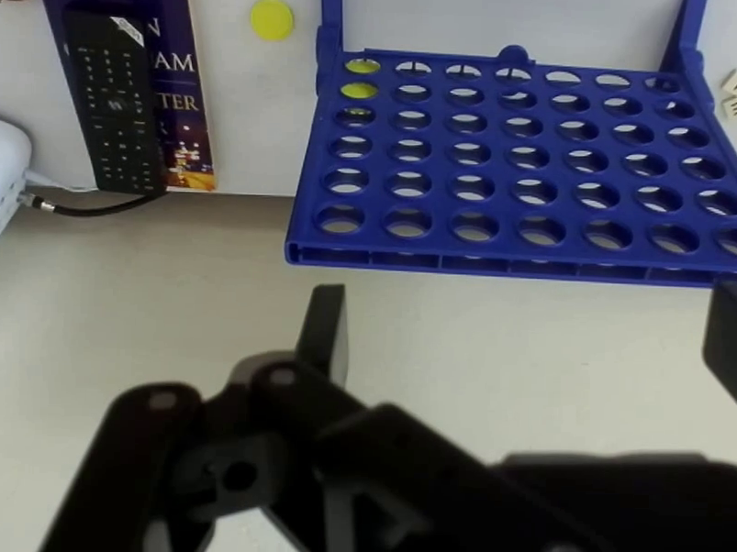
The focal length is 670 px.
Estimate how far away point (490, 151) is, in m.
0.404
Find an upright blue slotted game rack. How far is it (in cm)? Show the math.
Location: (499, 159)
Opposite edges: (315, 113), (729, 141)
Size in pixels = √((729 - 315)² + (141 - 113)²) = 415 px
Real size ≈ 25.5 cm
Distance from the camera = focal length × real size / size in pixels = 670 × 25.5 / 415 = 41.2 cm
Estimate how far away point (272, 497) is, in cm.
11.5
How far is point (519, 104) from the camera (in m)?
0.448
